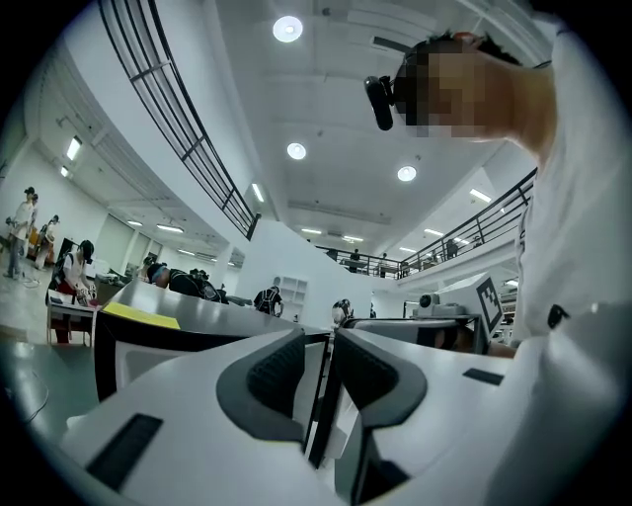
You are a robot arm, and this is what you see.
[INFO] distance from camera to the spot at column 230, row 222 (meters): 3.25
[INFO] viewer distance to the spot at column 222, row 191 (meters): 2.80
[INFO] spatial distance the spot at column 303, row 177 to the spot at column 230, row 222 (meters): 2.56
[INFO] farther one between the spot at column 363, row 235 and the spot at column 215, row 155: spot at column 363, row 235
